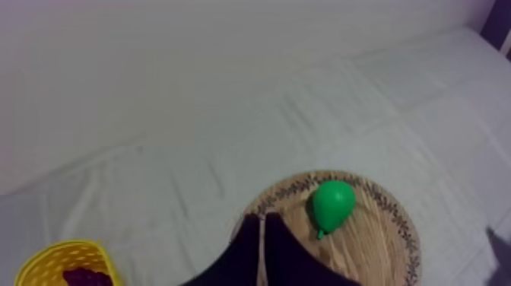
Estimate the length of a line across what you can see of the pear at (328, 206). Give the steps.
Actual span ≈ 7.5 cm
Endpoints: (312, 192), (344, 221)
Span in the image = √((344 − 312)² + (221 − 192)²) = 43 px
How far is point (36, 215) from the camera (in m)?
0.51
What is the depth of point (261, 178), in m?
0.57
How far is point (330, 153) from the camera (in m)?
0.60
